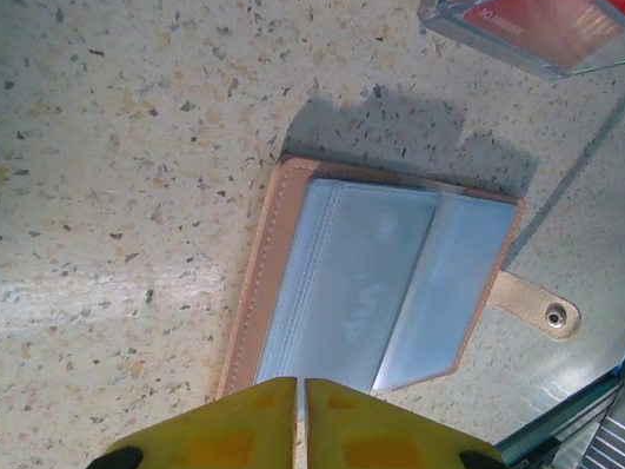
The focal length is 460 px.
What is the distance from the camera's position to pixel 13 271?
0.103m

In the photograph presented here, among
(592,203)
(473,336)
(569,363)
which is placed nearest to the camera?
(473,336)

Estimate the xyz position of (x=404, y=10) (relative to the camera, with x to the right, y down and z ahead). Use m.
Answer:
(0.029, -0.072, 0.147)

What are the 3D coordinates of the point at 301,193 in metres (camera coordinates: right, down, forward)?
(-0.003, -0.012, 0.140)

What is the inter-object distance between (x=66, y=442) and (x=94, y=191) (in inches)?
3.01

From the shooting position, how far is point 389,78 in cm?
15.4

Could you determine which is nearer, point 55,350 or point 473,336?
point 55,350

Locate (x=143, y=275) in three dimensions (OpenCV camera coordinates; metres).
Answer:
(-0.047, 0.011, 0.125)

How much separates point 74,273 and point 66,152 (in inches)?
1.22

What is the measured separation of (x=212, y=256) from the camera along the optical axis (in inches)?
5.38

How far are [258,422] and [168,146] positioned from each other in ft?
0.242

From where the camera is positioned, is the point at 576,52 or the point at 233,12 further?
the point at 576,52

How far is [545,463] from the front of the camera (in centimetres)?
51.6

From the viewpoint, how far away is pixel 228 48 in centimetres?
11.5

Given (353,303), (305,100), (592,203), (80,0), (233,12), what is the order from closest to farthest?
1. (80,0)
2. (233,12)
3. (305,100)
4. (353,303)
5. (592,203)

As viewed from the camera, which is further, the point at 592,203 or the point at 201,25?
the point at 592,203

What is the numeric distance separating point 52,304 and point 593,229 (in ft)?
1.161

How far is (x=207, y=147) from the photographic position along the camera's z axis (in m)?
0.122

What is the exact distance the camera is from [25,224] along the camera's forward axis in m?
0.101

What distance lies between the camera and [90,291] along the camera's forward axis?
0.117 metres

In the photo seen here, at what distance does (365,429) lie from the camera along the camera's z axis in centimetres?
7.0

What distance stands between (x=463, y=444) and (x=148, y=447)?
44 mm

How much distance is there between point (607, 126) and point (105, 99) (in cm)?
29.3
